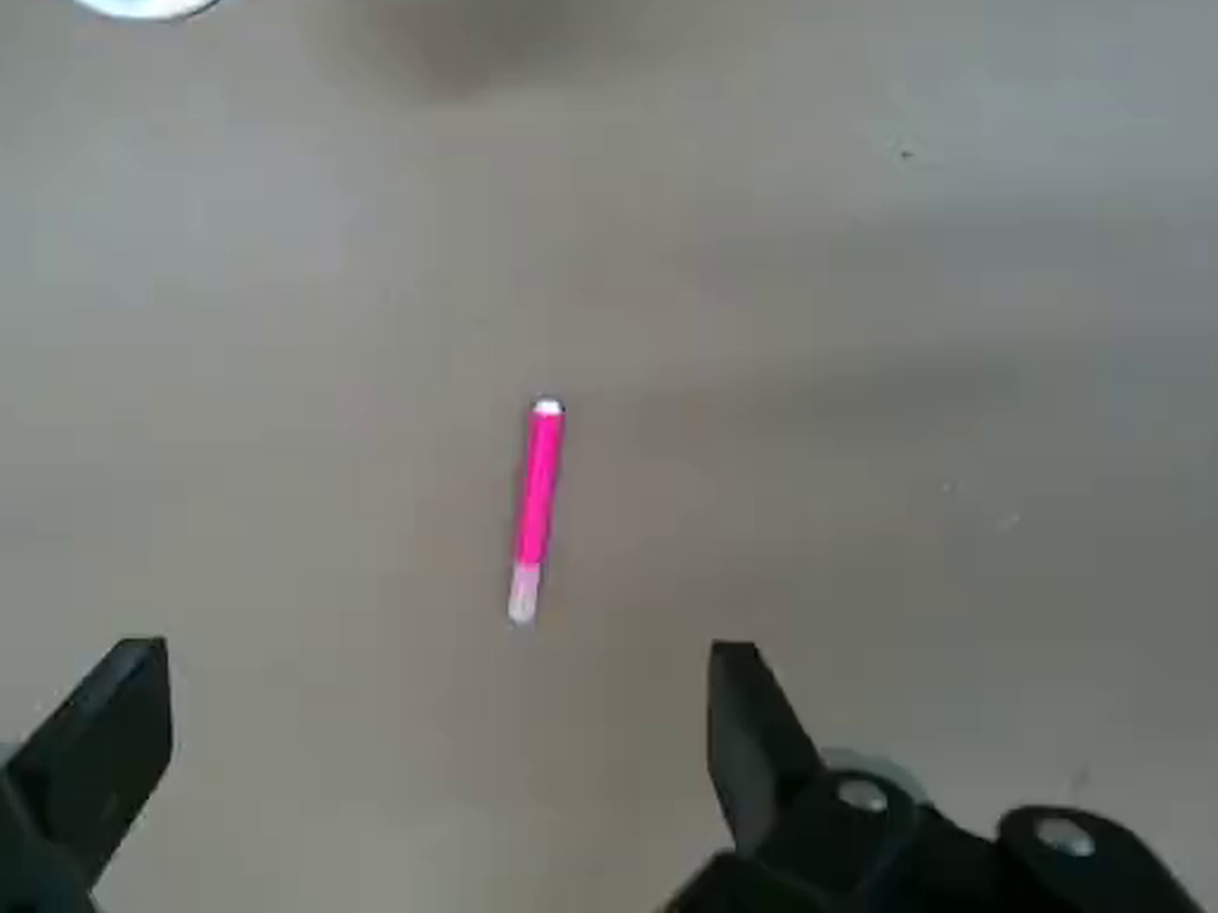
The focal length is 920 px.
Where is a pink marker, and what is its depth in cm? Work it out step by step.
Position in the image: (545, 429)
Edge pixels: (524, 624), (548, 398)
Size in the image = sqrt((548 - 524)^2 + (624 - 398)^2) = 227 px
True size ≈ 13.7 cm
Depth = focal length * true size / size in the image = 920 * 13.7 / 227 = 55.5 cm
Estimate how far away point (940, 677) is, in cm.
55.1
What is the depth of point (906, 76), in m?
0.50
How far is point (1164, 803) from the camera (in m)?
0.56
